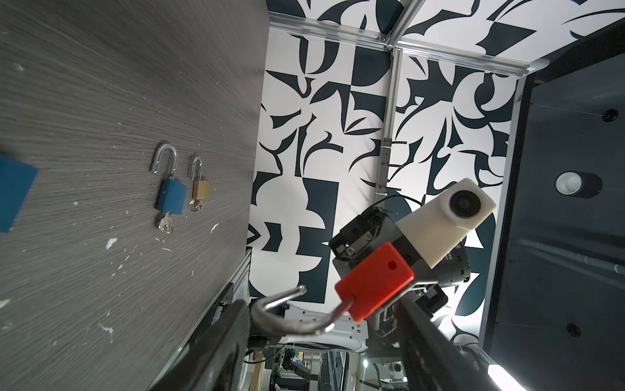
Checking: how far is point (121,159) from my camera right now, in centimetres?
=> 19.5 cm or so.
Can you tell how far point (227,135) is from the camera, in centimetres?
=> Estimated at 43.6 cm.
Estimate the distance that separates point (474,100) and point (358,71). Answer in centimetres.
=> ~44.9 cm
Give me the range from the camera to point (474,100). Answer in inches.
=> Maybe 32.2 in.
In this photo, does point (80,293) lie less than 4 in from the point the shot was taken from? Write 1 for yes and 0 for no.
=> 0
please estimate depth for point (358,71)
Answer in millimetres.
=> Approximately 781 mm.
